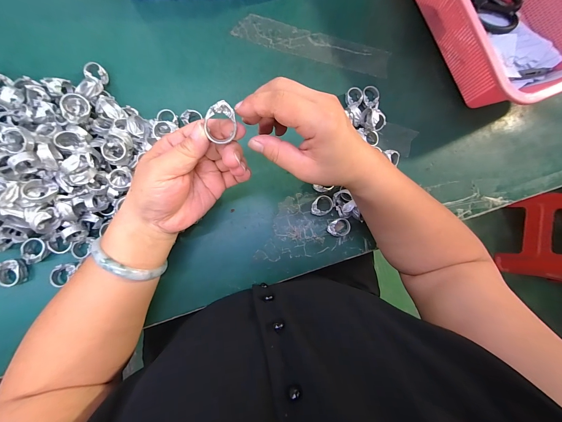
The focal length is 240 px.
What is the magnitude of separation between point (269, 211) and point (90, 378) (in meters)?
0.24

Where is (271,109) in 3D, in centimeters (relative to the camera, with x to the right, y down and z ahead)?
(-0.7, -7.5, 17.8)

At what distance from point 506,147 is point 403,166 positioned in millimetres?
171

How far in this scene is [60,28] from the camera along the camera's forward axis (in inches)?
12.41

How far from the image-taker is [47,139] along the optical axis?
0.840 feet

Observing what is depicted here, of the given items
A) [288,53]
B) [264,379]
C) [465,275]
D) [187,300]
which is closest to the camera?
[264,379]

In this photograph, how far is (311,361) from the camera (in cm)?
18.9

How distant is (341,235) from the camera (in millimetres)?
322

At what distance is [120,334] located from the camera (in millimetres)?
237

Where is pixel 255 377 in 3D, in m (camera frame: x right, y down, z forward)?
(-0.019, 0.123, 0.179)

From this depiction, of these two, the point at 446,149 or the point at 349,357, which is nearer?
the point at 349,357

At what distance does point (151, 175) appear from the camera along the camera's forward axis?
0.630 ft

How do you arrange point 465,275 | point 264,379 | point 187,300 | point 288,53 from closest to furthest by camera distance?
point 264,379 < point 465,275 < point 187,300 < point 288,53

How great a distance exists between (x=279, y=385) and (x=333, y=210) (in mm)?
216

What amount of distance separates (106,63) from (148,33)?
0.226 ft

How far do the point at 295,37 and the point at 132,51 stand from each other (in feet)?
0.74

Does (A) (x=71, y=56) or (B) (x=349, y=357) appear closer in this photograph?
(B) (x=349, y=357)

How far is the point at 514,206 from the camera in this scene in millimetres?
1117

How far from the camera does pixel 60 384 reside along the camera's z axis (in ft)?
0.69

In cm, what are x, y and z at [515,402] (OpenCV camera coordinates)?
(14.4, 11.7, 14.8)

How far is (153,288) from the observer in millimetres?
262

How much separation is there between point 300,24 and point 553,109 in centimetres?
42.5
